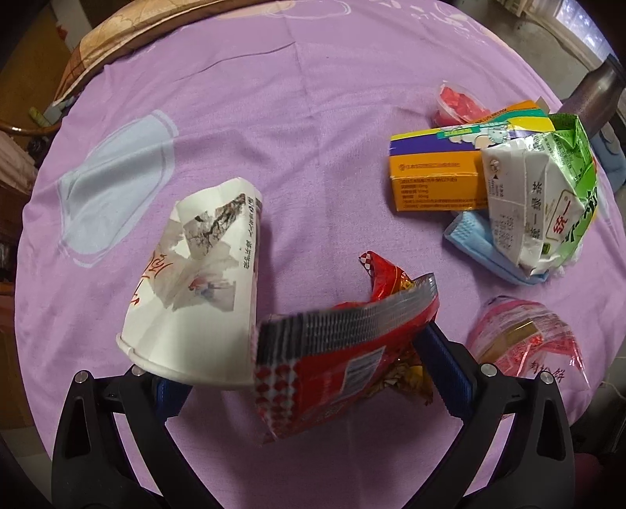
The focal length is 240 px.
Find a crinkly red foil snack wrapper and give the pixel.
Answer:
(337, 364)

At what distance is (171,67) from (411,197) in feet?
1.018

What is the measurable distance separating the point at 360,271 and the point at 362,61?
21.1cm

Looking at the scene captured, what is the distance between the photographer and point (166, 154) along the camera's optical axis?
143 millimetres

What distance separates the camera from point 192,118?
0.159 m

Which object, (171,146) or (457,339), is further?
(171,146)

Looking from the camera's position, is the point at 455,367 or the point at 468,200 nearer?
the point at 455,367

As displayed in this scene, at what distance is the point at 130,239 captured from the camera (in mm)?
129

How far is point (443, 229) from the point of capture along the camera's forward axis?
0.134 m

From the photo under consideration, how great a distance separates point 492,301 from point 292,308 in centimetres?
12.5

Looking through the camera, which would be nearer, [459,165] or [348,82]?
[459,165]

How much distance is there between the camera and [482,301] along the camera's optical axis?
12.2 cm

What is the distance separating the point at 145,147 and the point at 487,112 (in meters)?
0.279

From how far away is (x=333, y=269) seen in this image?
12.6 cm

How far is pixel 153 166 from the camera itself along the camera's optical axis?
0.143m

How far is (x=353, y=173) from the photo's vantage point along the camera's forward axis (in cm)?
14.1

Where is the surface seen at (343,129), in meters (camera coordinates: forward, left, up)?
(0.150, -0.020, 0.083)

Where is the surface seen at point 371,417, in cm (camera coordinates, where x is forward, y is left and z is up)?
(10.4, -3.0, -8.8)
